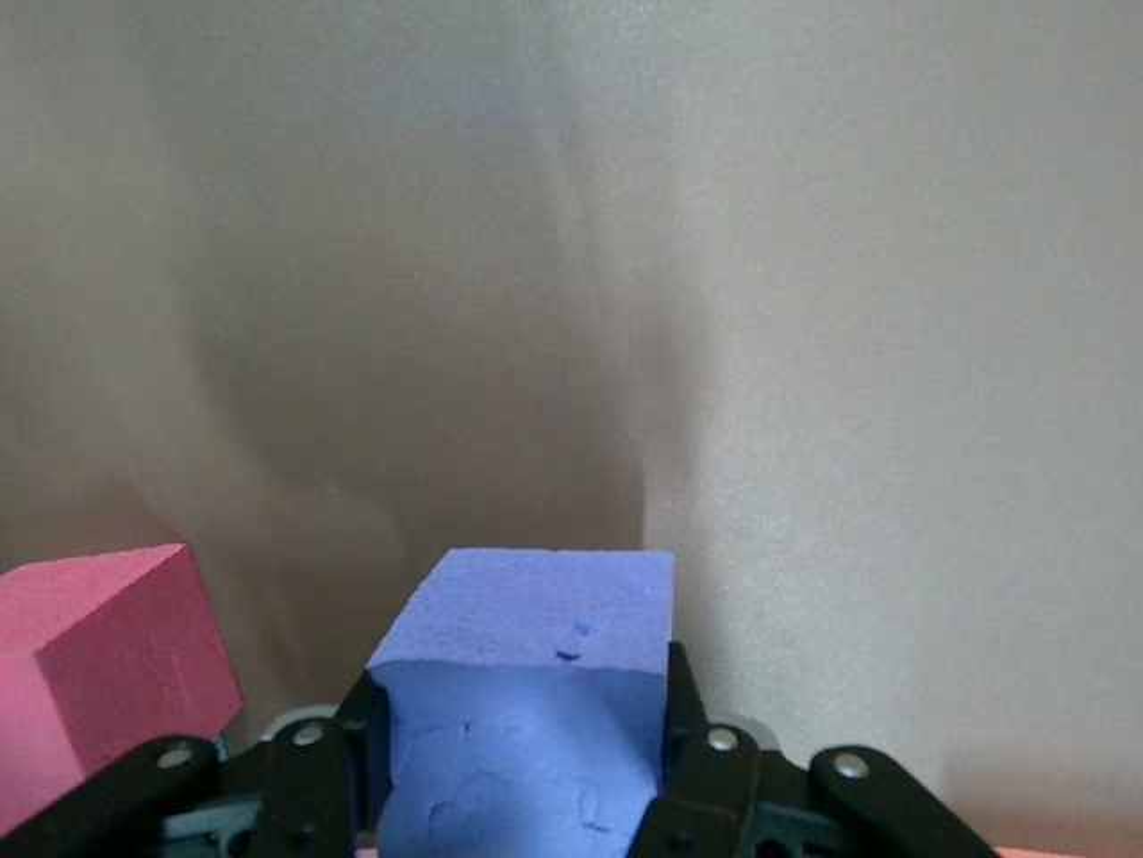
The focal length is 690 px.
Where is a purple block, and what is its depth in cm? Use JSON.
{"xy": [522, 665], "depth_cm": 12.5}
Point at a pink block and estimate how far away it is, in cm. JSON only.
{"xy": [113, 656], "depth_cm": 18.1}
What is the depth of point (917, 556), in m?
0.203
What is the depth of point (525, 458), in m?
0.202
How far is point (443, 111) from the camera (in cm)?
17.9
